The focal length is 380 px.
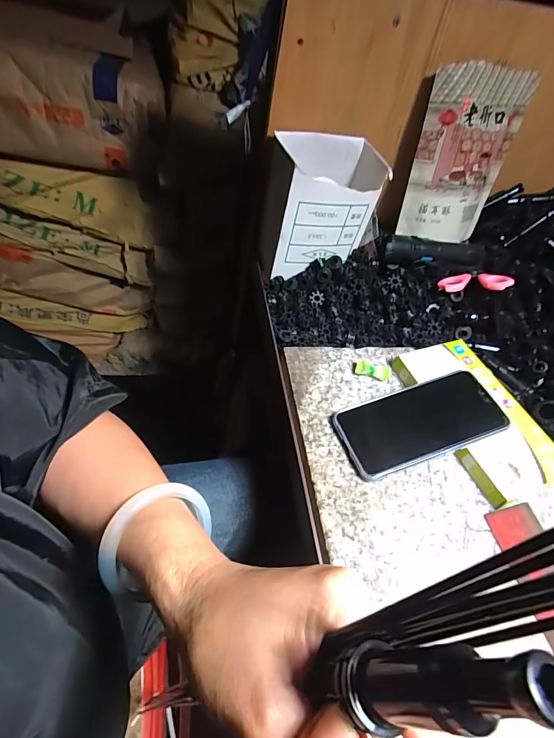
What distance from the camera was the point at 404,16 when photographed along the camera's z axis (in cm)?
42.6

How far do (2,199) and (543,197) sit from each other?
3.618 feet

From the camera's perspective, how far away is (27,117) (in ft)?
2.542

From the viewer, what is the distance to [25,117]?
77.4 cm

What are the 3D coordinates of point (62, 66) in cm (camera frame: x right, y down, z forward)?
(-41.0, -57.1, 75.3)

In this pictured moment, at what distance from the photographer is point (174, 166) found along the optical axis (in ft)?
2.825

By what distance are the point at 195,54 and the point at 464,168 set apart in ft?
2.165

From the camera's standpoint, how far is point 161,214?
1037mm

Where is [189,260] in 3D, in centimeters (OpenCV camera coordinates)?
(-22.6, -27.2, 99.2)

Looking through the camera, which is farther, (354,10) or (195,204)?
(195,204)

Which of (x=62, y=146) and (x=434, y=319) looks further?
(x=62, y=146)

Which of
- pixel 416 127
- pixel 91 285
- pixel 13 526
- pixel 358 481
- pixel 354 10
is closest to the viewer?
pixel 13 526

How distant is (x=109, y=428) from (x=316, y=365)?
0.780 feet

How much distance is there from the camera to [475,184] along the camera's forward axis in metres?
0.524

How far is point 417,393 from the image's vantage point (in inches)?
15.71

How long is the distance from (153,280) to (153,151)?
13.61 inches

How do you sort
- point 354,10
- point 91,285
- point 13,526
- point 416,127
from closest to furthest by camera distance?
point 13,526 < point 354,10 < point 416,127 < point 91,285

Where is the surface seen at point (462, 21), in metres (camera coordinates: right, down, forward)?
(0.191, -0.357, 0.430)

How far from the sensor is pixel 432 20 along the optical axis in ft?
1.404

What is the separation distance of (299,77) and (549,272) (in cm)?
40.9

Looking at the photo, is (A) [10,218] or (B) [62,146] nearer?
(B) [62,146]

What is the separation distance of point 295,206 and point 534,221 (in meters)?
0.359

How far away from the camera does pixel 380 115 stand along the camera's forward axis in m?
0.517
